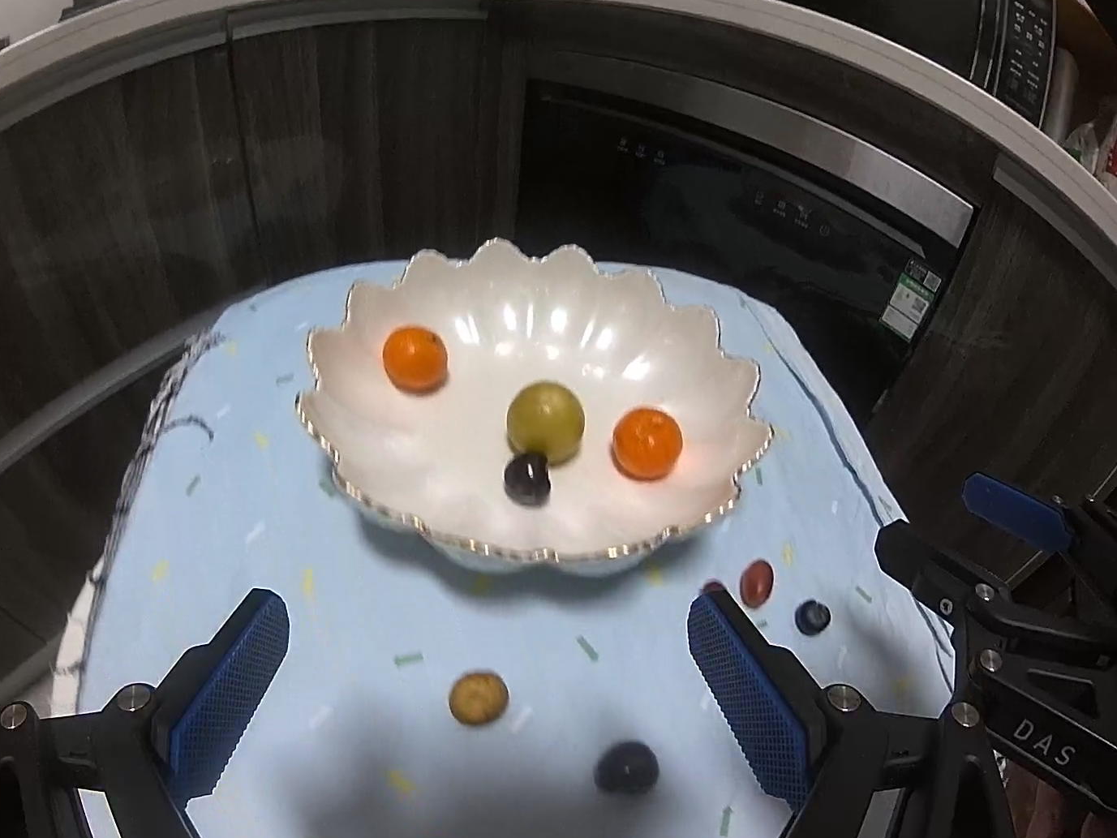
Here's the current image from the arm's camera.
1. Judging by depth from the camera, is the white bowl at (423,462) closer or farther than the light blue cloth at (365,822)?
Farther
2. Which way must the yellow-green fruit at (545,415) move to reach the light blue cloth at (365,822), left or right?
Left
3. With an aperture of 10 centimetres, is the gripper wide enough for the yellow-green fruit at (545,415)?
Yes
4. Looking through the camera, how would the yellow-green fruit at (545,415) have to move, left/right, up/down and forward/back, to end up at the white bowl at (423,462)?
7.3 centimetres to the left, 2.7 centimetres down, 2.2 centimetres forward
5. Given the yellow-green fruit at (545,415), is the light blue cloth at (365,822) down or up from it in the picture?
Down
